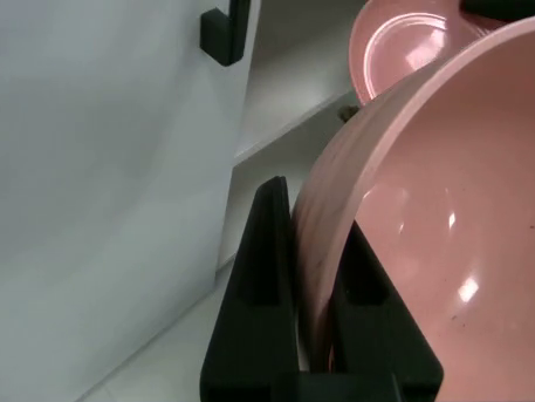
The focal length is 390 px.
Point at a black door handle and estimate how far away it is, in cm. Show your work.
Position in the image: (223, 28)
Edge pixels: (200, 29), (246, 34)
Size in pixels = √((246 − 200)² + (34 − 29)²) = 46 px
Real size ≈ 2.3 cm
Depth = focal length × real size / size in pixels = 390 × 2.3 / 46 = 19.5 cm
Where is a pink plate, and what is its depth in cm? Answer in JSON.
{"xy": [407, 31], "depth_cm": 36.7}
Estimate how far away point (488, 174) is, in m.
0.15
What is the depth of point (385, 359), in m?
0.07
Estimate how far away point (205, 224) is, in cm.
39.4
